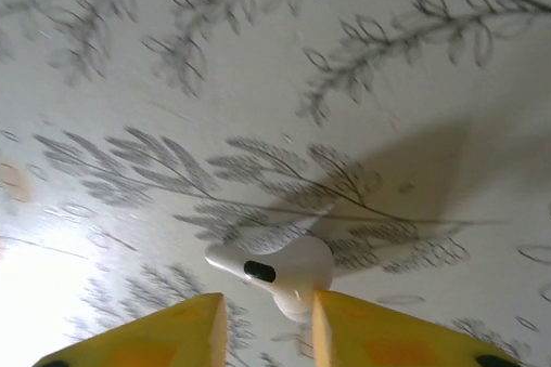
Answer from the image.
Gripper needs to face the white earbud at x=296, y=271. What's the shift across and up/down, in mm? Just the number. Count right and down as positive.

[6, -7]

how much further does the gripper need to advance to be level with the white earbud at x=296, y=271
(Unit: mm) Just the number.

6

